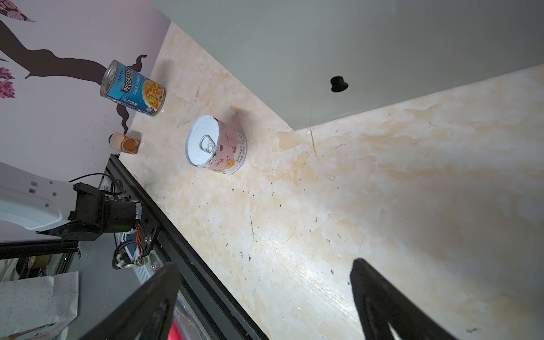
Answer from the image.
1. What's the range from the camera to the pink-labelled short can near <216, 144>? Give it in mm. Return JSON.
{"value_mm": 260}
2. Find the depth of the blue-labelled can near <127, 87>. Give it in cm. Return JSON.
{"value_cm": 43.5}
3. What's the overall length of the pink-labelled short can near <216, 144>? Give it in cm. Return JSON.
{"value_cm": 9.4}
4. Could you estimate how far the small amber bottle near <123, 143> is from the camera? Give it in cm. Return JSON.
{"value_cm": 49.8}
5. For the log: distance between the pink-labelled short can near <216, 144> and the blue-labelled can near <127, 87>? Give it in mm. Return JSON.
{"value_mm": 330}
